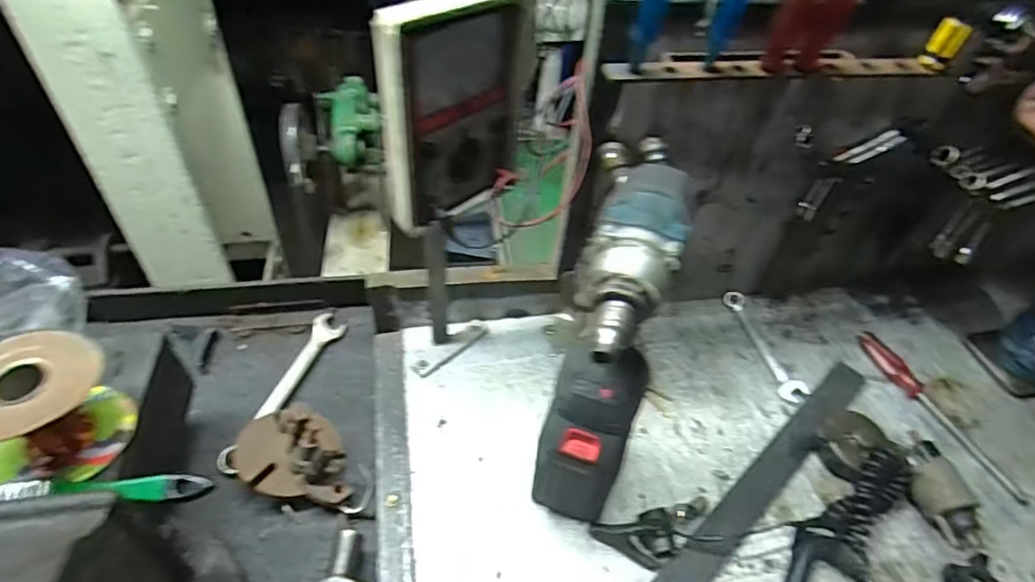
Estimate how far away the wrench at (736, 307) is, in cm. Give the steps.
Edges: (724, 293), (801, 402)
Real size across the view ~ 17.0 cm
Size in pixels = sqrt((801 - 724)**2 + (402 - 293)**2) = 133 px
Focal length ~ 570 px
Distance = focal length * real size / size in pixels = 570 * 17.0 / 133 = 72.9 cm
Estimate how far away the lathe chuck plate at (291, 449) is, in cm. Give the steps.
Edges: (231, 455), (346, 455)
Real size across the view ~ 11.8 cm
Size in pixels = 346 - 231 = 115 px
Distance = focal length * real size / size in pixels = 570 * 11.8 / 115 = 58.5 cm
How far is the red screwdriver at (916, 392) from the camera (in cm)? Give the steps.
Edges: (859, 332), (1029, 504)
Real size across the view ~ 28.3 cm
Size in pixels = sqrt((1029 - 859)**2 + (504 - 332)**2) = 242 px
Distance = focal length * real size / size in pixels = 570 * 28.3 / 242 = 66.7 cm
